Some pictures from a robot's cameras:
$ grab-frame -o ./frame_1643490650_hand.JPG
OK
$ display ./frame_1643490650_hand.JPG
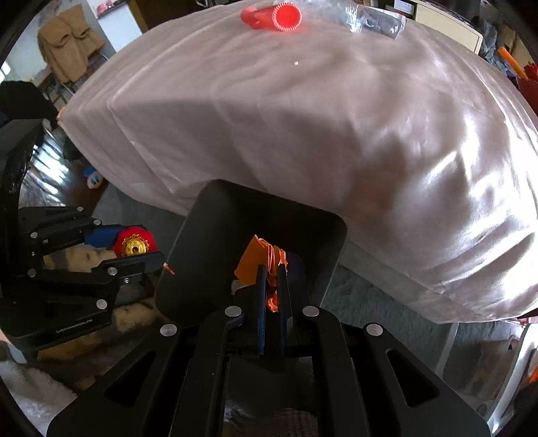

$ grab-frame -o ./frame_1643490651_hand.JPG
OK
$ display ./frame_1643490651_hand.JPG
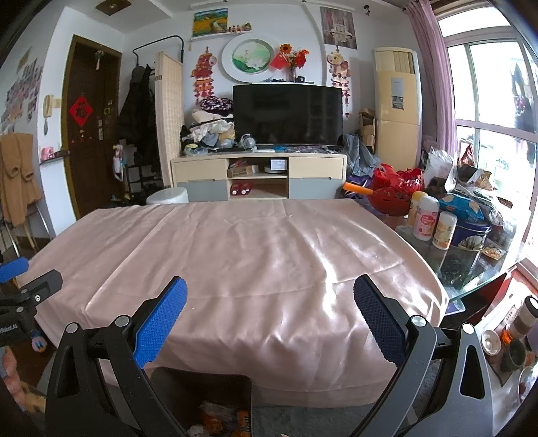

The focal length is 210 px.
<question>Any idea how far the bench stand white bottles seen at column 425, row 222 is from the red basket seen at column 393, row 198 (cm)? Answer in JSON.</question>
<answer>{"value_cm": 13.1}</answer>
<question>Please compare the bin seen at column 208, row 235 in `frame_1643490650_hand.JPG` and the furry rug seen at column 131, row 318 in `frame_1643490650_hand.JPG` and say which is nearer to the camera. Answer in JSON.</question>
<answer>{"value": "furry rug"}</answer>
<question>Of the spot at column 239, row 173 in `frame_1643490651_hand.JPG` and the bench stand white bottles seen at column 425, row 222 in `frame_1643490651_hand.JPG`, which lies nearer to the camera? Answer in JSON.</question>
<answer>{"value": "bench stand white bottles seen at column 425, row 222 in `frame_1643490651_hand.JPG`"}</answer>
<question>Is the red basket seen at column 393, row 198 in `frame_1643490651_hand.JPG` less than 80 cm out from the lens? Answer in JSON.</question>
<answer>{"value": true}</answer>
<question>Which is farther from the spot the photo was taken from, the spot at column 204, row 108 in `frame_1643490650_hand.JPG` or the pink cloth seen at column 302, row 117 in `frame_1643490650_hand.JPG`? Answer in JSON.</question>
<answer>{"value": "spot at column 204, row 108 in `frame_1643490650_hand.JPG`"}</answer>
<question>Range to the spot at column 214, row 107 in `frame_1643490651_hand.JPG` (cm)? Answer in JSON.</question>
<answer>{"value_cm": 170.4}</answer>
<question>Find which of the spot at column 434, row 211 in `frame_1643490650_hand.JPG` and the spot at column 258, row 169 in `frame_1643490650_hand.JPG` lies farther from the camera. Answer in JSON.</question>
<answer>{"value": "spot at column 258, row 169 in `frame_1643490650_hand.JPG`"}</answer>
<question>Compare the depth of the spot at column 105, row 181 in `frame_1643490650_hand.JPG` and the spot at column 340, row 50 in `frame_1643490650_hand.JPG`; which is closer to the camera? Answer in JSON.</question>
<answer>{"value": "spot at column 340, row 50 in `frame_1643490650_hand.JPG`"}</answer>
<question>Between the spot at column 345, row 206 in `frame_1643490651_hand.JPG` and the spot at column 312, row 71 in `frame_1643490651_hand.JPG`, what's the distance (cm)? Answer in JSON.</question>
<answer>{"value_cm": 190.5}</answer>
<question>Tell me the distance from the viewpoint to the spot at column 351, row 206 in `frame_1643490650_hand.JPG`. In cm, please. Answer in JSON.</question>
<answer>{"value_cm": 16.9}</answer>
